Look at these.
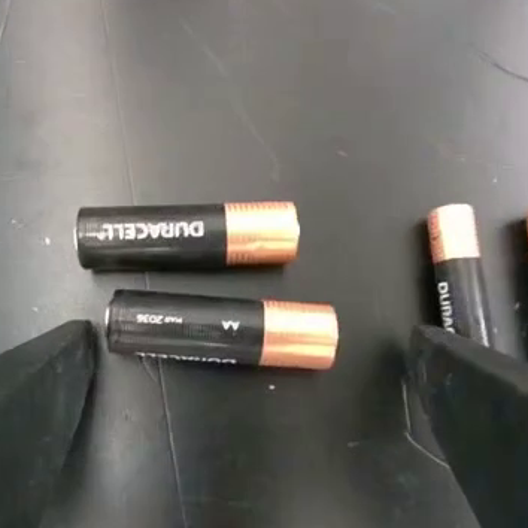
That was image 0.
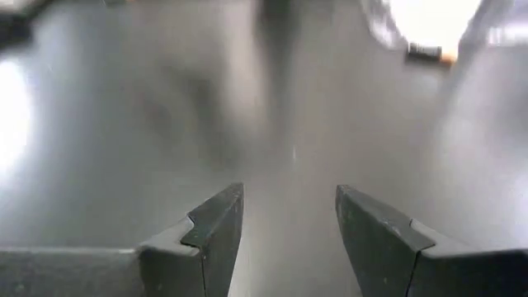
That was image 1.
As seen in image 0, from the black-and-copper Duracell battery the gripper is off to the right.
